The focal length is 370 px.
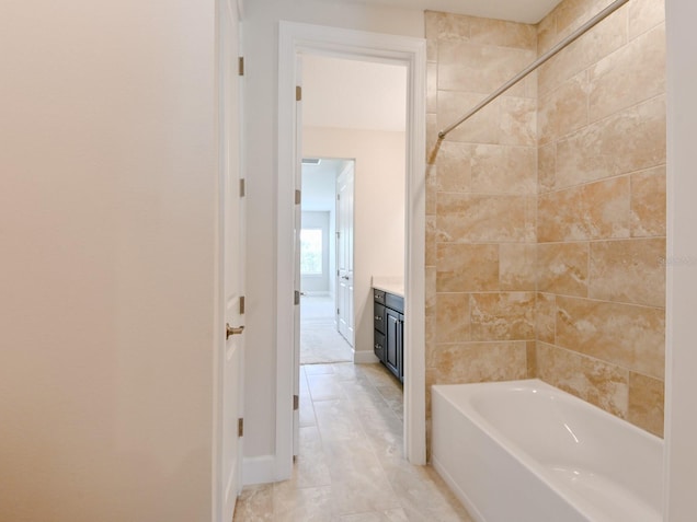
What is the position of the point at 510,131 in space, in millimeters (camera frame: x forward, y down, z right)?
(2137, -755, 944)

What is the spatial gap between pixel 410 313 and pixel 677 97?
155 centimetres

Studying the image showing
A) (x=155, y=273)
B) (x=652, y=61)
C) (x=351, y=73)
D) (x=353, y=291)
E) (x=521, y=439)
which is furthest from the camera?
(x=353, y=291)

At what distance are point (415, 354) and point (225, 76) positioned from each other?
5.36 feet

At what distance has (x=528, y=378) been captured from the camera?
7.23 ft

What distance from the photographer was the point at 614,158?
1.69m

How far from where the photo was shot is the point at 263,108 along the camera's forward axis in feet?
6.17

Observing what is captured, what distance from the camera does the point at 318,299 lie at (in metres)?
9.76

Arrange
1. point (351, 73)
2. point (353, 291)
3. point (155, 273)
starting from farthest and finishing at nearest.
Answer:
point (353, 291)
point (351, 73)
point (155, 273)

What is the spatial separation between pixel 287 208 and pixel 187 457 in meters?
1.22

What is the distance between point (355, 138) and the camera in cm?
410

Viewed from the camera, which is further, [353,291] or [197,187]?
[353,291]

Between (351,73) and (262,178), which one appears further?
(351,73)

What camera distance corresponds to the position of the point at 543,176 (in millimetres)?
2129

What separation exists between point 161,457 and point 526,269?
202 centimetres

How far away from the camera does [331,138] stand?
407 cm

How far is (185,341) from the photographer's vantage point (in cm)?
104

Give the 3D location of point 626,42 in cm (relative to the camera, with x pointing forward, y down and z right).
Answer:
(163, -98, 124)

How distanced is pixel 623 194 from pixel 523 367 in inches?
43.4

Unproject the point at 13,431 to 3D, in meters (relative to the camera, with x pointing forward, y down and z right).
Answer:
(0.98, 0.46, -0.89)

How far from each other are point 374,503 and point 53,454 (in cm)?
136

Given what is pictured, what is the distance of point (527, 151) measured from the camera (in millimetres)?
2164

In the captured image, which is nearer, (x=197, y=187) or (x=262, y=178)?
(x=197, y=187)
